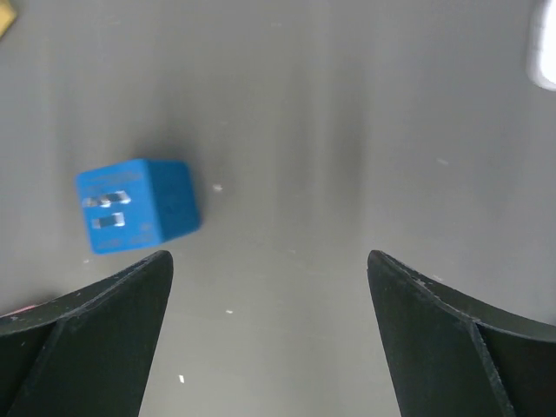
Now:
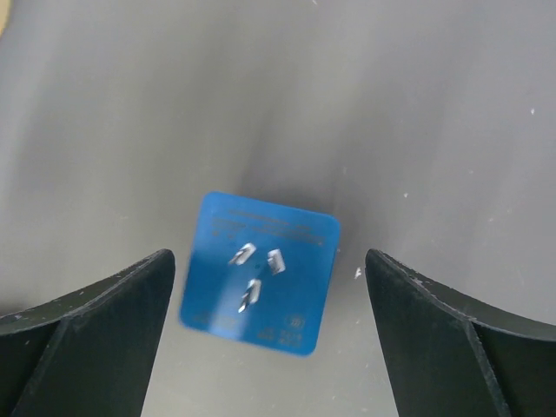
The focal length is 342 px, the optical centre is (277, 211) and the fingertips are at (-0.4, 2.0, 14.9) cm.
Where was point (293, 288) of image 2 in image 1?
[140, 207]
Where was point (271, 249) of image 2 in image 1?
[119, 191]
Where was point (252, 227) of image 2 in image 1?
[109, 183]
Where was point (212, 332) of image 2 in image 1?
[109, 251]
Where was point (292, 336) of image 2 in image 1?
[146, 236]
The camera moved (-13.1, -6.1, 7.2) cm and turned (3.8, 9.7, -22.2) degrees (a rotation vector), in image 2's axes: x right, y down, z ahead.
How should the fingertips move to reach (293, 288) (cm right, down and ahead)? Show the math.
In image 1: (140, 207)
Lens distortion: small
With the camera's turn undone = (140, 207) rotated by (-3.8, -9.7, 22.2) degrees = (78, 162)
Shift in x = 78 − 293 = -215 px
Pixels from centre = 78 − 277 = -199 px
Depth = (focal length × move right − pixels from centre × move ahead) ÷ shift = (342 × (-13.1) − (-199) × 7.2) ÷ (-215) = (-4480.2 − (-1432.8)) ÷ (-215) = -3047.4 ÷ (-215) = 14.2 cm
Right of the camera = (x − centre x) × depth ÷ focal length = (293 − 277) × 14.2 ÷ 342 = 0.7 cm
Down from the camera = (y − centre y) × depth ÷ focal length = (288 − 211) × 14.2 ÷ 342 = 3.2 cm
From the fingertips = (right, down, depth) − fingertips = (0.7, 3.2, 14.2) − (-0.4, 2.0, 14.9) = (1.1, 1.2, -0.7) cm
Between the fingers? yes
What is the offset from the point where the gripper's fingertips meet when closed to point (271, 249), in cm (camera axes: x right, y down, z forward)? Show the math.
In image 1: (119, 191)
Lens distortion: small
With the camera's turn undone = (119, 191) rotated by (-3.8, -9.7, 22.2) degrees = (63, 137)
Shift in x = 63 − 271 = -208 px
Pixels from centre = 63 − 277 = -214 px
Depth = (focal length × move right − pixels from centre × move ahead) ÷ shift = (342 × (-13.1) − (-214) × 7.2) ÷ (-208) = (-4480.2 − (-1540.8)) ÷ (-208) = -2939.4 ÷ (-208) = 14.1 cm
Right of the camera = (x − centre x) × depth ÷ focal length = (271 − 277) × 14.1 ÷ 342 = -0.2 cm
Down from the camera = (y − centre y) × depth ÷ focal length = (249 − 211) × 14.1 ÷ 342 = 1.6 cm
From the fingertips = (right, down, depth) − fingertips = (-0.2, 1.6, 14.1) − (-0.4, 2.0, 14.9) = (0.2, -0.4, -0.8) cm
Between the fingers? yes
